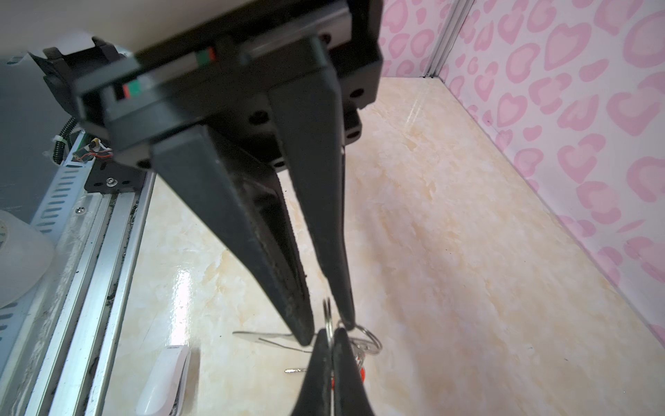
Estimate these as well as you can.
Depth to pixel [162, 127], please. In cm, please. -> From where the picture was taken, pixel [162, 127] is about 6.7 centimeters away.
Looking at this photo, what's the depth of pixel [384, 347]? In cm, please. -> From the viewpoint of this photo, pixel [384, 347] is 28.5 centimeters away.
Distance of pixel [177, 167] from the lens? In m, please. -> The depth of pixel [177, 167] is 0.068 meters.
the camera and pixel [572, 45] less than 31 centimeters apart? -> No.
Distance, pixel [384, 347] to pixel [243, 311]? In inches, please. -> Measured in 3D, the distance from pixel [384, 347] to pixel [243, 311] is 7.0 inches.
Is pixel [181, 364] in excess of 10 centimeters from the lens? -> Yes.
